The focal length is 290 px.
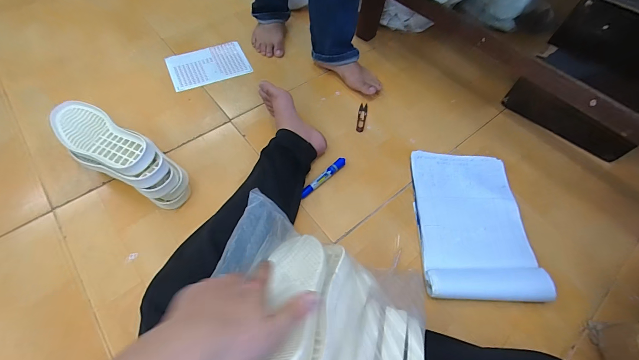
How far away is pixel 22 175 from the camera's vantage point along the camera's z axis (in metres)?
0.634

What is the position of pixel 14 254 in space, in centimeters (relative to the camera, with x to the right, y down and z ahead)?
(-55.1, 13.4, 53.1)

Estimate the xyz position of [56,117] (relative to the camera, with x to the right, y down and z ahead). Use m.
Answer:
(-0.538, -0.127, 0.598)

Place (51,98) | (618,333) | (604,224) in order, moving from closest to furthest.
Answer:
(618,333), (604,224), (51,98)

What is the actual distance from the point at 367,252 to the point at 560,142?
1.910ft

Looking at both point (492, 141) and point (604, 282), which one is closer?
point (604, 282)

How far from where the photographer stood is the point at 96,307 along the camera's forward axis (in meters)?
0.501

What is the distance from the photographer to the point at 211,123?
28.34 inches

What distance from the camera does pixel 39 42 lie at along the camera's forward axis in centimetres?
86.6

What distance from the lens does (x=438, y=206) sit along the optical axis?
61.8 centimetres

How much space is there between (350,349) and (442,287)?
9.57 inches

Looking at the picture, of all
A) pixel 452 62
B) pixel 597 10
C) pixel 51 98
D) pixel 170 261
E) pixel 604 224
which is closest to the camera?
pixel 170 261

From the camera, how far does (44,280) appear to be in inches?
20.37

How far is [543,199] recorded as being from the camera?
654 mm

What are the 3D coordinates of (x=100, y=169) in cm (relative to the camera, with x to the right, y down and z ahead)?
(-41.7, -1.9, 55.8)

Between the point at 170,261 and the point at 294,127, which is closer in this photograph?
the point at 170,261

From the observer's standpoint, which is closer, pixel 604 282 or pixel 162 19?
pixel 604 282

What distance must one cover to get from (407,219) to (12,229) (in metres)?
0.769

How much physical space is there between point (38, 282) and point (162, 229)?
0.688ft

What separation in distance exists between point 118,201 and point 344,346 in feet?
1.754

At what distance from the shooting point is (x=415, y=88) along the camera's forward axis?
2.652ft

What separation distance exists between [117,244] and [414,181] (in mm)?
619

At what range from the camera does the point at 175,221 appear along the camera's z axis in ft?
1.913
